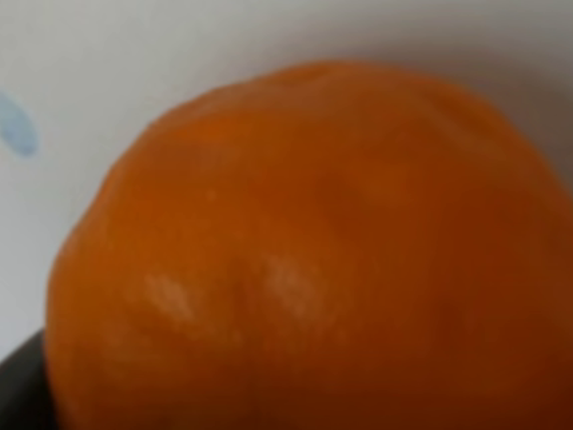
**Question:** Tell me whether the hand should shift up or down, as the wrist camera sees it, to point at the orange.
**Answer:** Head up to aim at the orange.

